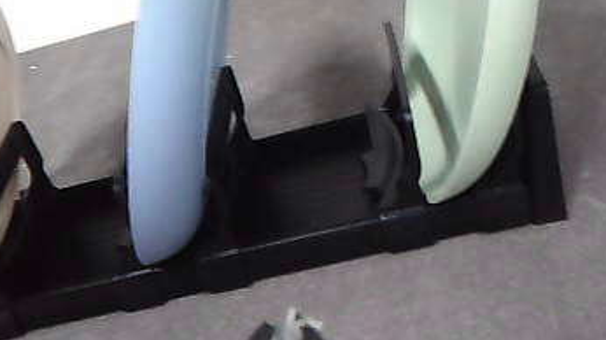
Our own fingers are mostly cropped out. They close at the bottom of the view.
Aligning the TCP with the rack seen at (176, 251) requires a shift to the left.
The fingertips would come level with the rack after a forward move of 9 in.
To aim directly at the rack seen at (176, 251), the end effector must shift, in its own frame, down.
